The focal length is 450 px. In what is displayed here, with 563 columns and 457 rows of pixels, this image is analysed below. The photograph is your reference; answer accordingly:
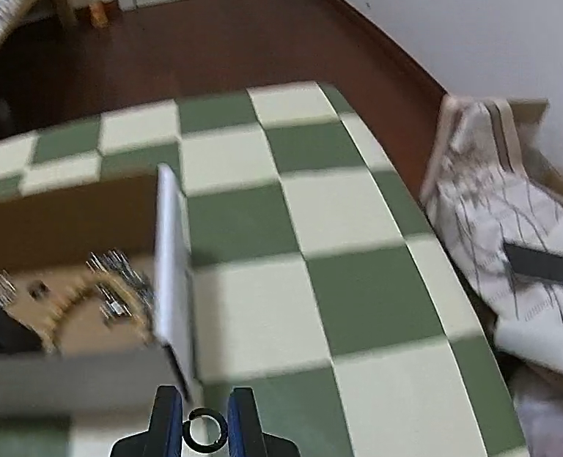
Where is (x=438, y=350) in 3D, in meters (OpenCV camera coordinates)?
(0.095, 0.069, 0.250)

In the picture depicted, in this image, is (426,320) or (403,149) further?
(403,149)

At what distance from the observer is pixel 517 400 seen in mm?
589

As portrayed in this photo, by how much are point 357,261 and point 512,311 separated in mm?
409

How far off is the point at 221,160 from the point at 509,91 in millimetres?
838

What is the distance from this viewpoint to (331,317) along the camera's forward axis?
0.266 metres

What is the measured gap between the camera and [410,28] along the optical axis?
4.286ft

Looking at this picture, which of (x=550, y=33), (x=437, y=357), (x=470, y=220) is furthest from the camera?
(x=550, y=33)

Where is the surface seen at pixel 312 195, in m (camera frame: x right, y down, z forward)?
(0.024, -0.025, 0.341)

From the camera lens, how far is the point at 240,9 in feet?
6.196

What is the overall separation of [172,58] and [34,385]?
5.012 ft

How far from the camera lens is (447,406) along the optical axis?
22.6 centimetres

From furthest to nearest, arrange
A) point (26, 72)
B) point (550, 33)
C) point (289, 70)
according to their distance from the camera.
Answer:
point (26, 72) → point (289, 70) → point (550, 33)

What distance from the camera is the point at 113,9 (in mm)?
1973

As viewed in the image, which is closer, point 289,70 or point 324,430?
point 324,430

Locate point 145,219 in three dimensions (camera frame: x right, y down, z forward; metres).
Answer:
(-0.086, -0.007, 0.279)

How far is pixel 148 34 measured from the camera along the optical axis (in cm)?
172.3

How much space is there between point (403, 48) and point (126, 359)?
1.461 metres

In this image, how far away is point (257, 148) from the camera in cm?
38.2

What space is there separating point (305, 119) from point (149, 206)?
19.8cm

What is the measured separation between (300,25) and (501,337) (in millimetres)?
1527

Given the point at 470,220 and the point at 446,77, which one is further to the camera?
the point at 446,77

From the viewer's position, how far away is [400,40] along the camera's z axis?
1.394 meters
